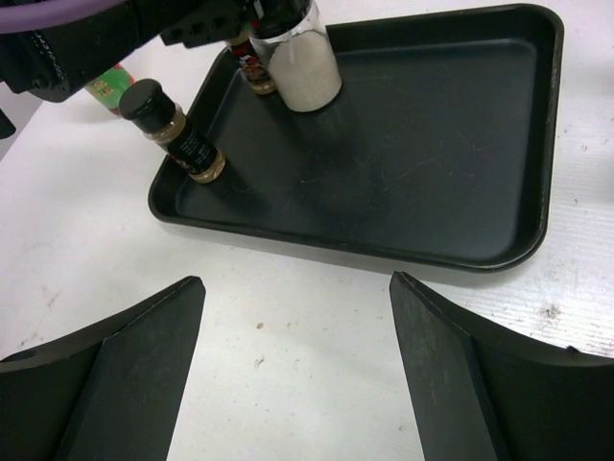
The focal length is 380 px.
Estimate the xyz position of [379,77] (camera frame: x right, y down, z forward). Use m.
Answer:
(0.068, -0.151, 0.363)

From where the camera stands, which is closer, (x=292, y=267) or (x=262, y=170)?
(x=292, y=267)

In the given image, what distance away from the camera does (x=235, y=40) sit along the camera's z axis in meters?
0.354

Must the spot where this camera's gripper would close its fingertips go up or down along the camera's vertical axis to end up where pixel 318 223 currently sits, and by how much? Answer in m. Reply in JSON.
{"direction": "up", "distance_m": 0.028}

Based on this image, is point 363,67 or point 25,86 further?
point 363,67

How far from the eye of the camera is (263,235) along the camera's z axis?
0.308 meters

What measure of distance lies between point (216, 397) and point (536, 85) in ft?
1.143

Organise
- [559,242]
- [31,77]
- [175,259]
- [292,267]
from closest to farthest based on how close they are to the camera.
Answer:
[31,77] → [559,242] → [292,267] → [175,259]

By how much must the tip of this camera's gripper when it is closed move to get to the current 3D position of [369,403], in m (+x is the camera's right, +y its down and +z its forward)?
(0.045, 0.091, 0.095)

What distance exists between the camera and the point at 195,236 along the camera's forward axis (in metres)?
0.360

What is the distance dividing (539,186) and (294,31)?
0.714 feet

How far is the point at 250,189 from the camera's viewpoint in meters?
0.359

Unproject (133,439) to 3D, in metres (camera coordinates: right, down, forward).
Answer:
(-0.042, 0.049, 0.090)

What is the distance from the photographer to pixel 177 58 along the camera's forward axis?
512mm

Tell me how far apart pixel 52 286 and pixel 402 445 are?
38.4cm

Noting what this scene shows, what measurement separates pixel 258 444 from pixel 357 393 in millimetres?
78

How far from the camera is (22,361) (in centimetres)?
6.8

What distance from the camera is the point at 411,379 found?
0.122 m

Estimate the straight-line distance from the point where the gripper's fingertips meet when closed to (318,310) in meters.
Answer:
0.141

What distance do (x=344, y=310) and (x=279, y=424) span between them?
0.090m

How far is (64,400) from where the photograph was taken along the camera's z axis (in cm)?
6.5

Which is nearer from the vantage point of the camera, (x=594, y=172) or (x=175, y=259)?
(x=594, y=172)

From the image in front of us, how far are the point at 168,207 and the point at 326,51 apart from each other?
0.697ft

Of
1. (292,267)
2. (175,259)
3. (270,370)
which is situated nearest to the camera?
(270,370)

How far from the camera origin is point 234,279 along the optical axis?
323 mm

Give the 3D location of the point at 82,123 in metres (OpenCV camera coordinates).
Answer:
(-0.320, -0.156, 0.529)

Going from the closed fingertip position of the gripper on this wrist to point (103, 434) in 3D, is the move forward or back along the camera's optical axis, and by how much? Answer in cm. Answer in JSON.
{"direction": "back", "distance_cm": 7.2}
